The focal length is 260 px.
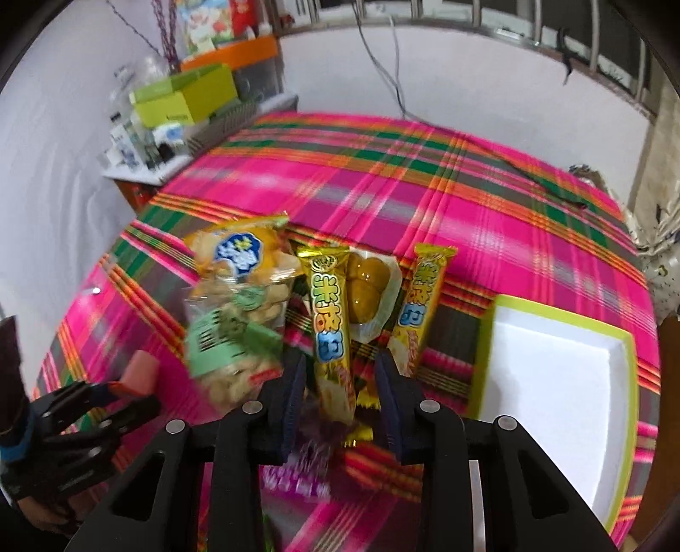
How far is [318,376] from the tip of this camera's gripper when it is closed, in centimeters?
2.6

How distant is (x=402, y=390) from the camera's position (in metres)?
0.086

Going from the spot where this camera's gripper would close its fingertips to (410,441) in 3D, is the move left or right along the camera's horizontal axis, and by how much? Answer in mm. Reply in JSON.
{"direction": "right", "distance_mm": 20}

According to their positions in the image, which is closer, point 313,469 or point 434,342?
point 313,469

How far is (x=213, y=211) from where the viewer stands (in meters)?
0.291

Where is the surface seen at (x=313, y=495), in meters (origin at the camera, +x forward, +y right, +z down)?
(0.102, -0.013, 0.105)

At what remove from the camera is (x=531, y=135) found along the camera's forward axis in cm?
40.6

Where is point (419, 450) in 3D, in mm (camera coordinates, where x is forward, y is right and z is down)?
(62, 23, 46)

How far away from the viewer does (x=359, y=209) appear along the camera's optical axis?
25.7 centimetres

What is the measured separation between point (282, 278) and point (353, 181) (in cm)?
17.6

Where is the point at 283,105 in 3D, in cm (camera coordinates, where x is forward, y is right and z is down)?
(62.5, -16.6, -54.5)

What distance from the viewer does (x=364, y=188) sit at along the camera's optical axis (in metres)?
0.278

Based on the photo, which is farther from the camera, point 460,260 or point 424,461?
point 460,260

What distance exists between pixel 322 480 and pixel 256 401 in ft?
0.208

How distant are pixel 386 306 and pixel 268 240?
100 millimetres

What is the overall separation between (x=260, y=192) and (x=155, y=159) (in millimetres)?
404

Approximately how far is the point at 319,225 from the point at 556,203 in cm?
31.4

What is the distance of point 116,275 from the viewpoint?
258mm

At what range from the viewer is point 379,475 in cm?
12.8

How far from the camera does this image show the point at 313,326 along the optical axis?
6.18 inches

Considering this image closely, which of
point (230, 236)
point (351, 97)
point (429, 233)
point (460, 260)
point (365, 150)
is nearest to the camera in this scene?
point (230, 236)

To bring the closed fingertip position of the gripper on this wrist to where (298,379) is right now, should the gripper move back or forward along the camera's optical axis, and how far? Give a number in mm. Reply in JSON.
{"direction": "back", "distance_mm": 34}

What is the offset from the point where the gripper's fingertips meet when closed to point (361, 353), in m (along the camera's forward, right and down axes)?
(0.047, 0.014, 0.008)

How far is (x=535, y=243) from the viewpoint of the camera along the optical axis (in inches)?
8.33

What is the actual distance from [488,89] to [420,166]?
38.7 centimetres

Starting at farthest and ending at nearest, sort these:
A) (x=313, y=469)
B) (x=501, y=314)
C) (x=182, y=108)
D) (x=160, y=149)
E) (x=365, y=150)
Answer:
(x=160, y=149), (x=182, y=108), (x=365, y=150), (x=501, y=314), (x=313, y=469)

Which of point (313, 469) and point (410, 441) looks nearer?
point (410, 441)
